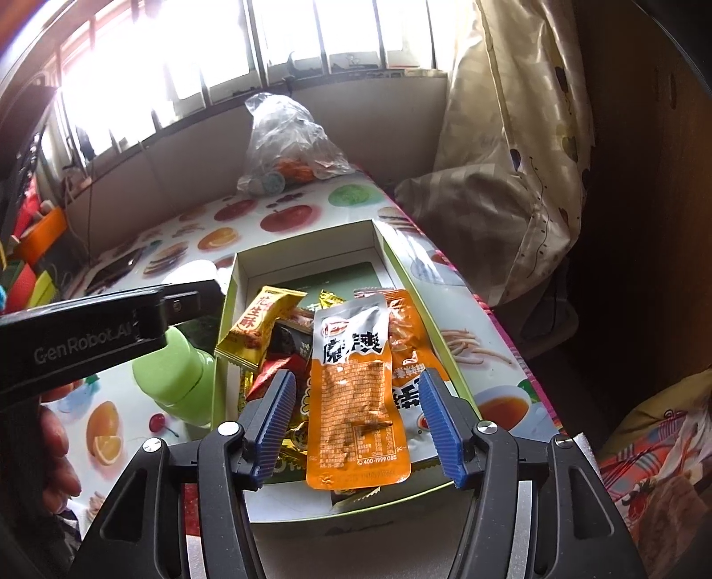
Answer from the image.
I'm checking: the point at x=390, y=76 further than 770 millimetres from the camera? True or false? false
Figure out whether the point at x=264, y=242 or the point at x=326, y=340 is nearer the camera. The point at x=326, y=340.
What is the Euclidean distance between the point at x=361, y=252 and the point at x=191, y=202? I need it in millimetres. Around 520 millimetres.
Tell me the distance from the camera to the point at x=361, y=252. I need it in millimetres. That's 287 millimetres.
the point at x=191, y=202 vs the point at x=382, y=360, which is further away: The point at x=191, y=202 is more distant.
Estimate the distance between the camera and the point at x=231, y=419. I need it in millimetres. Close to 156 millimetres.
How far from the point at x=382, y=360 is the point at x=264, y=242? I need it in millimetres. It's about 263 millimetres.
